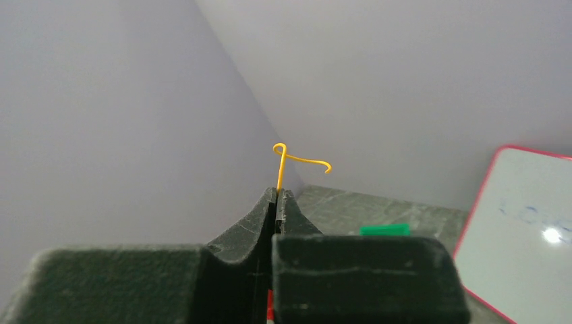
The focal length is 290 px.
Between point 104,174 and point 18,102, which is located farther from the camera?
point 104,174

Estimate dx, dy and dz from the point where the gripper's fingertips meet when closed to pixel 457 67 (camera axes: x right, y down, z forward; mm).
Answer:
(310, -189, 381)

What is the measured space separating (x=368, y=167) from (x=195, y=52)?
59.0cm

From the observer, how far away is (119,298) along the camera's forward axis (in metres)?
0.030

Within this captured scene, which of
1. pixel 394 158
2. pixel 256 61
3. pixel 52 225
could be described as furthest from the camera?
pixel 256 61

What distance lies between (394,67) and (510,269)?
0.437 m

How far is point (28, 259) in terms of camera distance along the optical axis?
0.587 metres

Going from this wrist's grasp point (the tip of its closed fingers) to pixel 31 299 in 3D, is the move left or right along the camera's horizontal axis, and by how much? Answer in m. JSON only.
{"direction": "left", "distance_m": 0.022}

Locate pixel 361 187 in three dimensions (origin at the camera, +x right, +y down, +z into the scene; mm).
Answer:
(226, 85, 936)

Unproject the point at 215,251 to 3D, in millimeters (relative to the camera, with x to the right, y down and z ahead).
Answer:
(-19, 23, 75)

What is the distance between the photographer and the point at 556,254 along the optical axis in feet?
1.540

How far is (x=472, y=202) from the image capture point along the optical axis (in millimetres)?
702

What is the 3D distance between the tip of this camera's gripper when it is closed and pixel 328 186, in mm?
921

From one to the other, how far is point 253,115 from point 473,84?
24.78 inches

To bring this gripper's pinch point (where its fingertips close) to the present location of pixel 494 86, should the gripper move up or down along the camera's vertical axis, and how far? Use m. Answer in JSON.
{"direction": "up", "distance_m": 0.149}

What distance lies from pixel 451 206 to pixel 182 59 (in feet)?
2.667

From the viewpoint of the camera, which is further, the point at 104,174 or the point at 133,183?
the point at 133,183

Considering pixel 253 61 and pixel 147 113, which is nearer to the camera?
pixel 147 113

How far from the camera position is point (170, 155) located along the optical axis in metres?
0.781

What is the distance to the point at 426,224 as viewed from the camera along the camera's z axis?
753 millimetres

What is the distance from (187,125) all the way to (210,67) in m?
0.183

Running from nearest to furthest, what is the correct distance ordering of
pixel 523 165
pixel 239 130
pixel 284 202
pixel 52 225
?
1. pixel 284 202
2. pixel 523 165
3. pixel 52 225
4. pixel 239 130

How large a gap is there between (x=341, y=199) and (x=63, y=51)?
828 millimetres

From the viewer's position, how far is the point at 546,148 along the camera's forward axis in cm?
52.5

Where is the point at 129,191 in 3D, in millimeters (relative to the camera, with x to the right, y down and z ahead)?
(-398, 76, 716)

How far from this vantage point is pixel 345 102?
0.750 meters

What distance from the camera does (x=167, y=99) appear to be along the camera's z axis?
30.18 inches
